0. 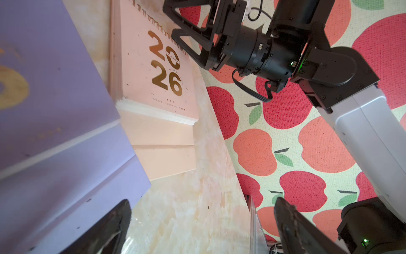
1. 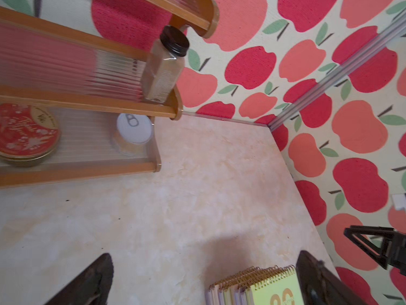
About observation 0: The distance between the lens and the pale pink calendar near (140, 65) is 17 cm.
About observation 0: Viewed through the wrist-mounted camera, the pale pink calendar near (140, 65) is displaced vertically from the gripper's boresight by 7 cm up.
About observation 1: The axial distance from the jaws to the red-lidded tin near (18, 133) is 21 cm.
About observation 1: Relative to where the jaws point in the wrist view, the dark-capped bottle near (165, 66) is 8 cm up.
